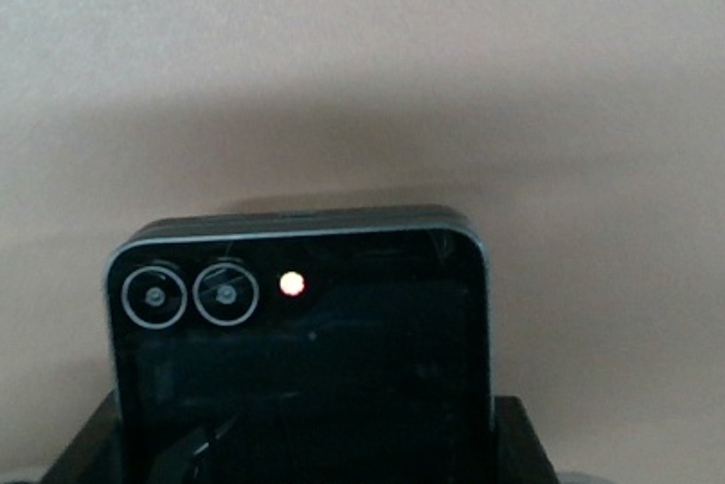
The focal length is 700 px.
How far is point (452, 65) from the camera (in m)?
0.183
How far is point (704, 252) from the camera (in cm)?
19.5
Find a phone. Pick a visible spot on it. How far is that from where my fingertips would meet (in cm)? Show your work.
Where the fingertips would meet: pixel (314, 421), depth ~ 16.4 cm
Phone: pixel (303, 351), depth ~ 14.0 cm
Ahead = object depth - fingertip depth = 14.0 - 16.4 = -2.4 cm
Right of the fingertips ~ -0.1 cm
Down from the fingertips ~ -2.3 cm
Total distance = sqrt(ahead**2 + right**2 + down**2) = sqrt((-2.4)**2 + (-0.1)**2 + (-2.3)**2) = 3.3 cm
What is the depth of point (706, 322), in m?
0.197
